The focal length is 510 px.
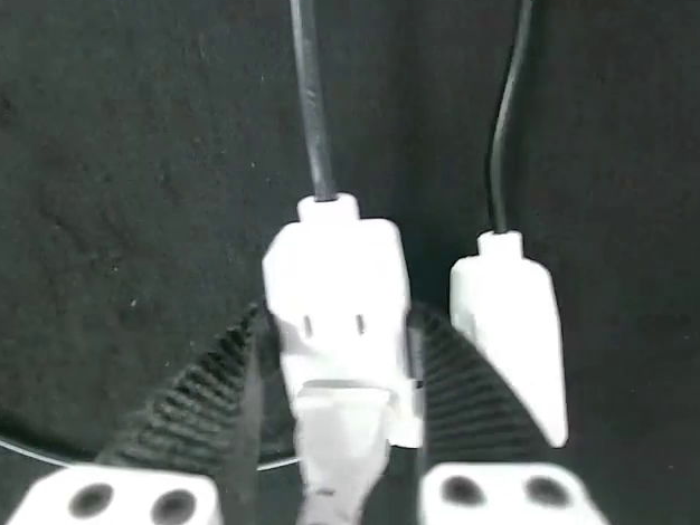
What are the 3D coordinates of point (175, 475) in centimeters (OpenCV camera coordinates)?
(-2.7, 3.3, 7.9)

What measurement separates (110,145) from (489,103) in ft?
0.333

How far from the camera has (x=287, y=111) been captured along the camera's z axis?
0.441 ft

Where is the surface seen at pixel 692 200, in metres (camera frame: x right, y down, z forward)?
(0.096, -0.017, 0.143)

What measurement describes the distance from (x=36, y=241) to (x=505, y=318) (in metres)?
0.125

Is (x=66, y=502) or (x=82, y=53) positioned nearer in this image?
(x=66, y=502)

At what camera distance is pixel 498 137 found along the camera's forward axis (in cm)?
13.7

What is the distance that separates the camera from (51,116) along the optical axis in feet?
0.433

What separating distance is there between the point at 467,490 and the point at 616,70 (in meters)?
0.115

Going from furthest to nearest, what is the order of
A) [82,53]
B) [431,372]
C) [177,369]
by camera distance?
[177,369] → [82,53] → [431,372]

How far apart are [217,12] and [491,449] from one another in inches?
4.66

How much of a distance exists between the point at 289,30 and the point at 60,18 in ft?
0.189

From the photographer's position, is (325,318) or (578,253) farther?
(578,253)

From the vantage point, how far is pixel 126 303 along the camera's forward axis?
0.471 ft

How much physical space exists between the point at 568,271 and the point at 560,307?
0.037ft

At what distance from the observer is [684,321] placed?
15.1cm

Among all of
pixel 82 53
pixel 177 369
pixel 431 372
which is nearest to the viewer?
pixel 431 372

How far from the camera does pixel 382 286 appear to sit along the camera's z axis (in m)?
0.117

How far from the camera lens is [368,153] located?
0.138 m

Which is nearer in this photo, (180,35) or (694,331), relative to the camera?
(180,35)

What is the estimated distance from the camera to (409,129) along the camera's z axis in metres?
0.136

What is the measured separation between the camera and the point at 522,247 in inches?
5.75

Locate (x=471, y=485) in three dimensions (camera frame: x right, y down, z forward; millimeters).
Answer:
(18, 34, 78)
